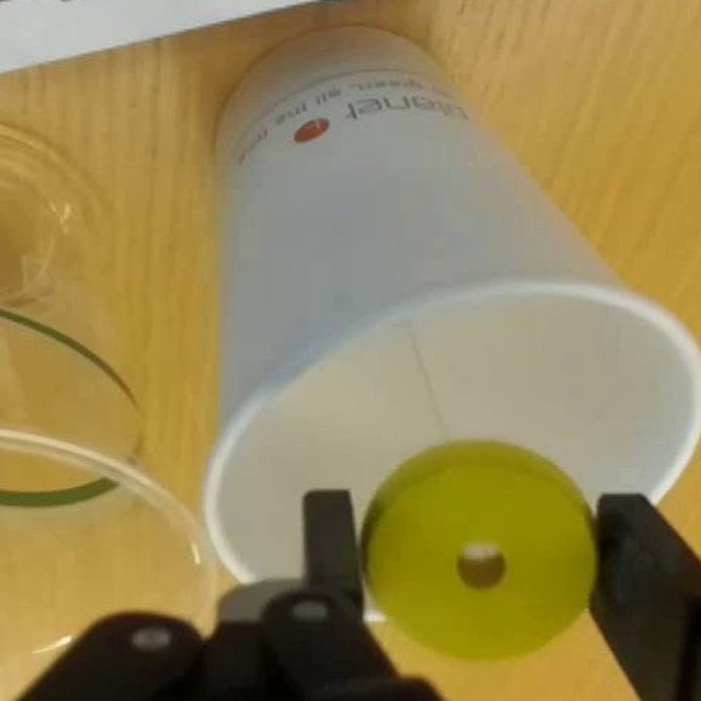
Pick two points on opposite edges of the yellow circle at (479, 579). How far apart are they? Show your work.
Actual span ≈ 3.5 cm
Endpoints: (479, 440), (479, 661)
Span in the image = 661 − 440 = 221 px
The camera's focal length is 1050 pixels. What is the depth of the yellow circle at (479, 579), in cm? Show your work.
Distance from the camera = focal length × actual span ÷ span in the image = 1050 × 3.5 ÷ 221 = 16.6 cm
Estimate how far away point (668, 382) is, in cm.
17.4
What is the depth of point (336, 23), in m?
0.232
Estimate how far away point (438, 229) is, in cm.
16.6
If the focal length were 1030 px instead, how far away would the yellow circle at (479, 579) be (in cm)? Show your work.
Distance from the camera = focal length × actual span ÷ span in the image = 1030 × 3.5 ÷ 221 = 16.3 cm
